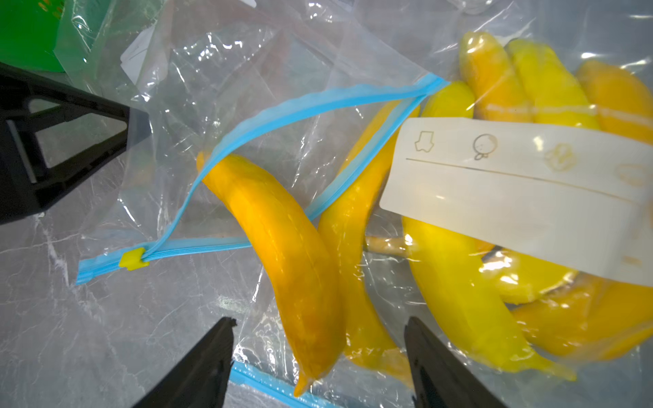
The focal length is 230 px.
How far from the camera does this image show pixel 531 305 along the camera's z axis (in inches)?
4.50

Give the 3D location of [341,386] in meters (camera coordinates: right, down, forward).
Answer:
(0.015, 0.118, 0.154)

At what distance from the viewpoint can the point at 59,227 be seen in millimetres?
229

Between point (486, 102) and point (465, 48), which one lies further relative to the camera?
point (465, 48)

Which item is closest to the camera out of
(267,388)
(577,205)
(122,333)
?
(577,205)

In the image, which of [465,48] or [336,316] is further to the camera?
[465,48]

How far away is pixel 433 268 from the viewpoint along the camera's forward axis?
0.116m

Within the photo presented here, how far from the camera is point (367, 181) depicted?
14.2cm

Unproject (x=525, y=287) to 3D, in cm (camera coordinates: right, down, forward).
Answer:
(9.9, 4.0, 10.9)

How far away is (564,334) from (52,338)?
36.7 cm

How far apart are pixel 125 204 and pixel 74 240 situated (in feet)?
0.192

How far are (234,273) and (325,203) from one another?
0.098 metres

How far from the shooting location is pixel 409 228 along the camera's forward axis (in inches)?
4.81

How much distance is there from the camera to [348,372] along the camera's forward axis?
156mm

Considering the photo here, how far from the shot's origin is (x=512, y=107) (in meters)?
0.141

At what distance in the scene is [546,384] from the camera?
0.450 feet

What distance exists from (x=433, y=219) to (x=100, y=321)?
27.2cm
